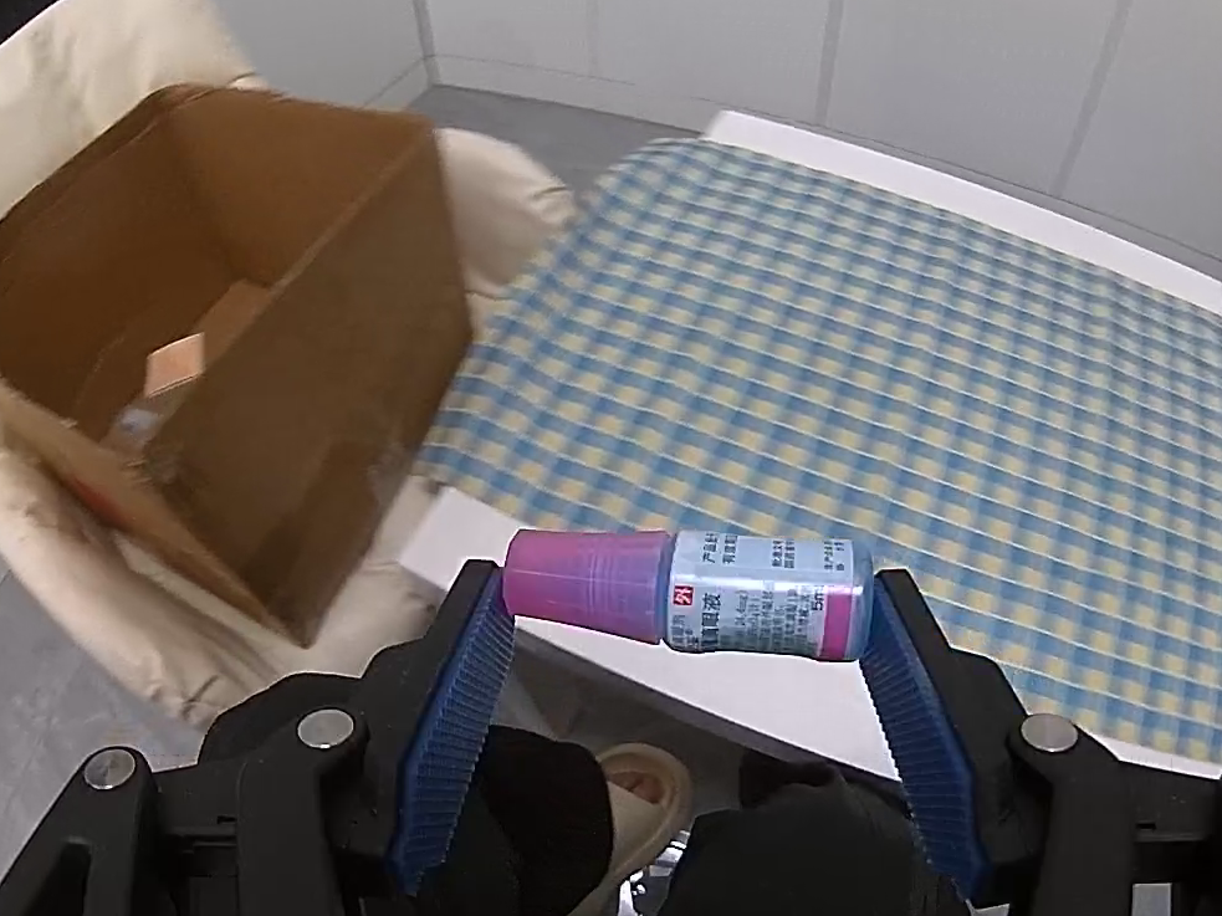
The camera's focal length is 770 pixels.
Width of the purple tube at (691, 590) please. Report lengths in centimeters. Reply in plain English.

Width-wise, the purple tube at (691, 590) comes in at 1.8 centimeters.

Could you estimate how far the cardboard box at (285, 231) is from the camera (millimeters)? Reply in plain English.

The z-distance from the camera to the cardboard box at (285, 231) is 568 millimeters.

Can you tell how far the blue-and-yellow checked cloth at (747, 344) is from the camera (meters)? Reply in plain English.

The camera is separated from the blue-and-yellow checked cloth at (747, 344) by 0.557 meters.

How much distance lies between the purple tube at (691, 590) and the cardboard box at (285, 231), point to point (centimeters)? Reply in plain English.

The cardboard box at (285, 231) lies at a distance from the purple tube at (691, 590) of about 58.6 centimeters.

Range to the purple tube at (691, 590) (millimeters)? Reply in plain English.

The camera is separated from the purple tube at (691, 590) by 109 millimeters.

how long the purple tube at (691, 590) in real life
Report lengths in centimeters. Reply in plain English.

Judging from the image, the purple tube at (691, 590) is about 5.4 centimeters long.

